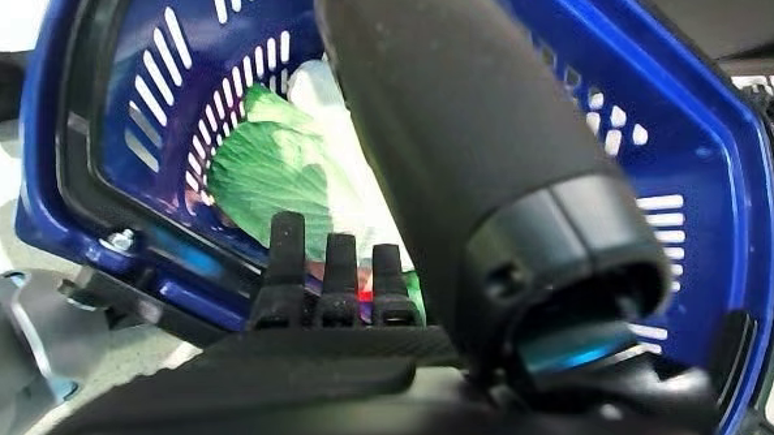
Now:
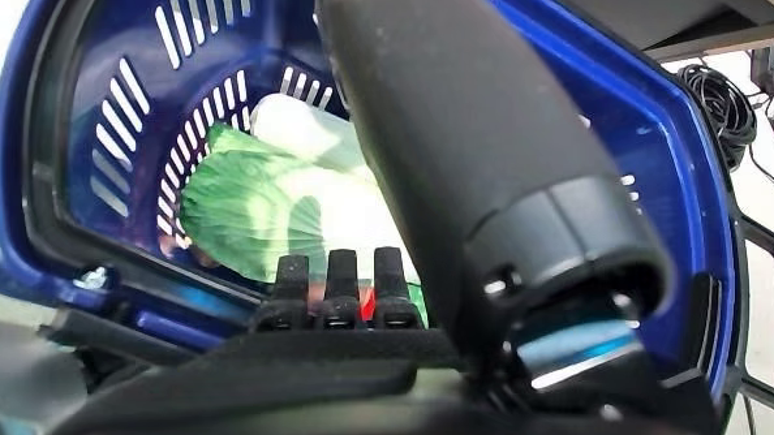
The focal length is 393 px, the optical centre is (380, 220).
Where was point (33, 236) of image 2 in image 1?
[63, 190]
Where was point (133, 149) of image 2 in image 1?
[170, 102]
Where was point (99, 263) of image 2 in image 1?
[127, 225]
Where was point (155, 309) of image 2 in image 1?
[179, 279]
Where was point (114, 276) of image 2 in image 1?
[140, 240]
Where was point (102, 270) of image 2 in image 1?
[129, 232]
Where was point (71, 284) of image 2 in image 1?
[96, 243]
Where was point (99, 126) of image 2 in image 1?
[139, 77]
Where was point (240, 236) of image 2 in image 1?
[265, 204]
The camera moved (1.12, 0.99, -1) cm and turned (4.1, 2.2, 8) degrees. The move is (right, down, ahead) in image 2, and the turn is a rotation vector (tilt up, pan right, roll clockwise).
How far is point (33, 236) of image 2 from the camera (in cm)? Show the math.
Match in image 1: (63, 190)
Lens distortion: small
With the camera's turn undone = (63, 190) rotated by (-4.1, -2.2, -8) degrees = (38, 265)
Shift in y = 265 - 236 = 29 px
Pixels from centre = 265 - 220 = 45 px
Depth = (focal length × move down - pixels from centre × move ahead) / shift = (393 × 0.99 - 45 × (-1)) / 29 = (389.07 - (-45)) / 29 = 434.07 / 29 = 15.0 cm
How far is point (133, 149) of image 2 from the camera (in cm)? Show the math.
Match in image 1: (170, 102)
Lens distortion: small
With the camera's turn undone = (170, 102) rotated by (-4.1, -2.2, -8) degrees = (141, 161)
Shift in y = 161 - 149 = 12 px
Pixels from centre = 161 - 220 = -59 px
Depth = (focal length × move down - pixels from centre × move ahead) / shift = (393 × 0.99 - (-59) × (-1)) / 12 = (389.07 - 59) / 12 = 330.07 / 12 = 27.5 cm
